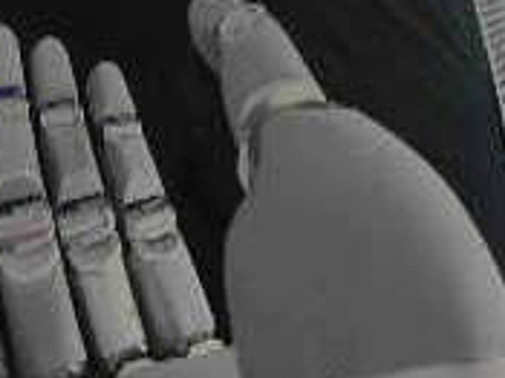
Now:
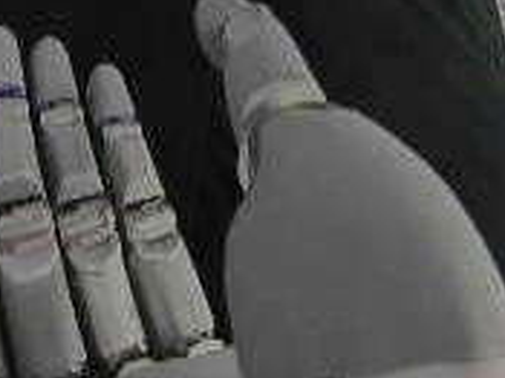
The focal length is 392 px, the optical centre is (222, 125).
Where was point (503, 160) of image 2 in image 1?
[485, 168]
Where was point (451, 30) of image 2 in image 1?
[430, 41]
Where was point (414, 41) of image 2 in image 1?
[392, 54]
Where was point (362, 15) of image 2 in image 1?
[339, 30]
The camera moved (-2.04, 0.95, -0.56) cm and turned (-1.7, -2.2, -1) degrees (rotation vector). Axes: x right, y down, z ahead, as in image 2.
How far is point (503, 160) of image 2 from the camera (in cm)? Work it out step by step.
Same point in image 1: (485, 168)
Lens distortion: too large to triangulate
Depth ≈ 125.2 cm
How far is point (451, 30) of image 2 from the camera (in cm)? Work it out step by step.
Same point in image 1: (430, 41)
Lens distortion: too large to triangulate
Depth ≈ 128.7 cm
